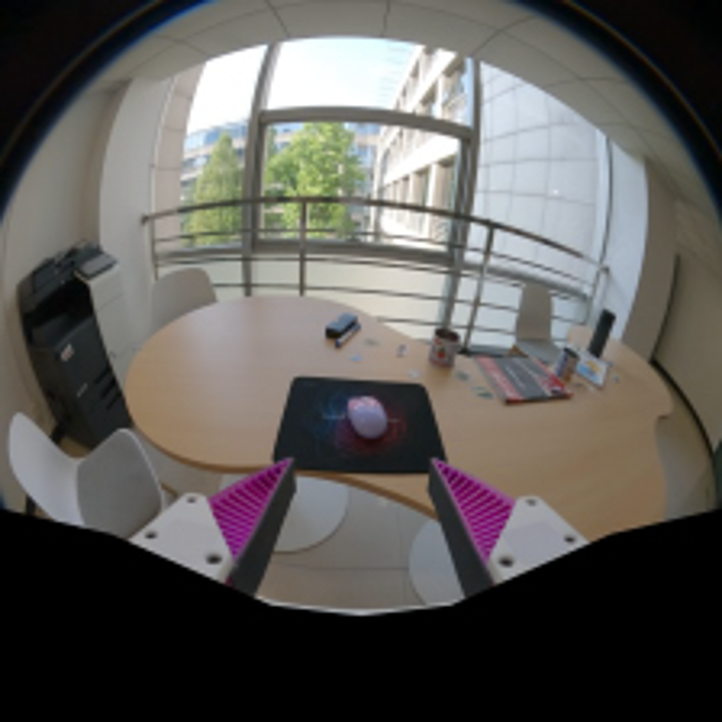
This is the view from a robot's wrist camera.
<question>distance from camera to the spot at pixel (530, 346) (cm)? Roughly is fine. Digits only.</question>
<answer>154</answer>
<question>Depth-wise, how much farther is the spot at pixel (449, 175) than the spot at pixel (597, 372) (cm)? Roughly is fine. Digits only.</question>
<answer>84</answer>
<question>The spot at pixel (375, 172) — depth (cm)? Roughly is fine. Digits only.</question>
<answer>161</answer>
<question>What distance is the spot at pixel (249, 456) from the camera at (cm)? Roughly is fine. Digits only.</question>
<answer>43</answer>
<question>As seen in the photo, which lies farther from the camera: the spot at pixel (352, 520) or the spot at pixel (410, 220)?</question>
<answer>spot at pixel (410, 220)</answer>
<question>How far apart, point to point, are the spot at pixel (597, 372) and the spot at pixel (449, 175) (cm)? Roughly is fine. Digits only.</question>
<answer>162</answer>
